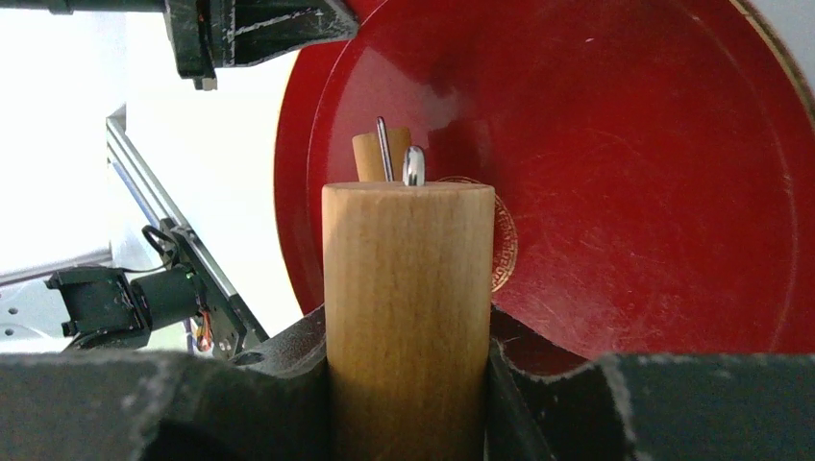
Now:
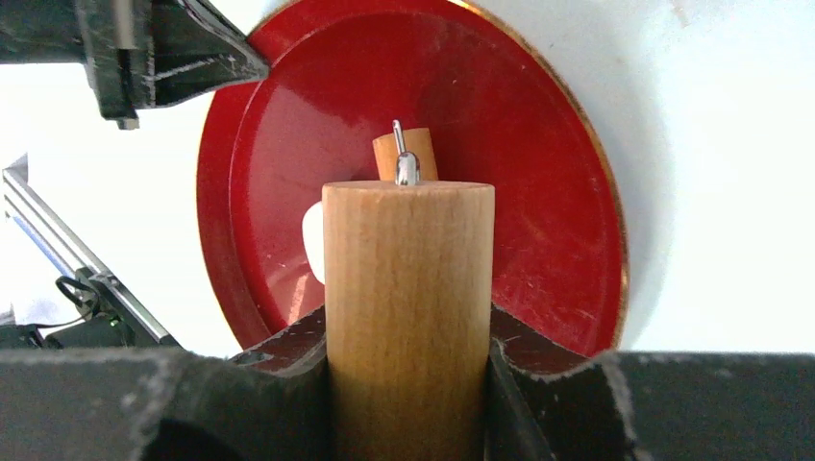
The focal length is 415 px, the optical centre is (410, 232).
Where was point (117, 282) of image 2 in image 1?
[195, 236]
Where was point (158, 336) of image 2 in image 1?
[227, 294]
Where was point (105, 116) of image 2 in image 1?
[181, 74]
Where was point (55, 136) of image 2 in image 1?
[149, 89]
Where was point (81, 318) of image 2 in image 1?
[162, 266]
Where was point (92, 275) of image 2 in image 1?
[174, 226]
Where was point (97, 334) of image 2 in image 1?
[175, 284]
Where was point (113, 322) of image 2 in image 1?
[189, 274]
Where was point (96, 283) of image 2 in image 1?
[176, 235]
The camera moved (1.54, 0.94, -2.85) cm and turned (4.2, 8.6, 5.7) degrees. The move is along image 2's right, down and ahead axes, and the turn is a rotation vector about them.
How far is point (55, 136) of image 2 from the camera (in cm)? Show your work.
In image 1: (149, 89)
Lens distortion: small
Without the rotation = (149, 89) rotated by (-4.2, -8.6, -5.7) degrees = (46, 140)
Shift in x = 46 - 55 = -9 px, too small to triangulate
Depth ≈ 46.9 cm
